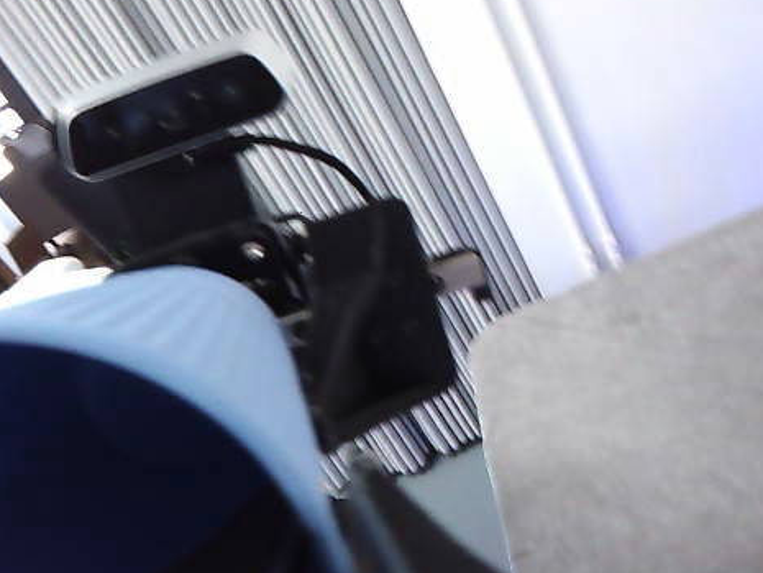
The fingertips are 417 mm off the tabletop.
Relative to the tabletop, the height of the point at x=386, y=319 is 380 mm.
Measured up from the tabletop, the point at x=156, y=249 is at 427 mm.
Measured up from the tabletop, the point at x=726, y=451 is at 0 mm.
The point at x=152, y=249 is 426 mm above the tabletop.
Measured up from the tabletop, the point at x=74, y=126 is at 473 mm.
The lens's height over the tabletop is 498 mm.
